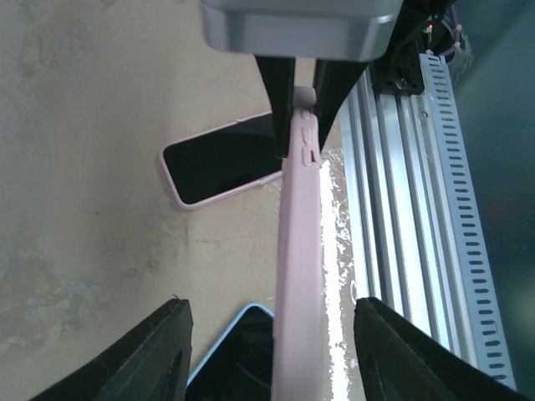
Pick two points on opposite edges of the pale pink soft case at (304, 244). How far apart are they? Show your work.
True size: about 1.4 cm
Opposite edges: (278, 243), (320, 245)
Size in pixels = sqrt((320 - 278)^2 + (245 - 243)^2) = 42 px
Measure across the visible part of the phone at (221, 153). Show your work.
True size: about 7.4 cm
Opposite edges: (213, 130), (236, 193)
Size in pixels = sqrt((236 - 213)^2 + (193 - 130)^2) = 67 px
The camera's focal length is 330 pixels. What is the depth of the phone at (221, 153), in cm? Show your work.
Distance = focal length * true size / size in pixels = 330 * 7.4 / 67 = 36.4 cm
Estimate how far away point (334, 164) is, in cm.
38.4
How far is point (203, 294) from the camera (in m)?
0.316
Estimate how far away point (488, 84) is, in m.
0.465
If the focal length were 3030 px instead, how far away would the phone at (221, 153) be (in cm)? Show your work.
Distance = focal length * true size / size in pixels = 3030 * 7.4 / 67 = 334.7 cm
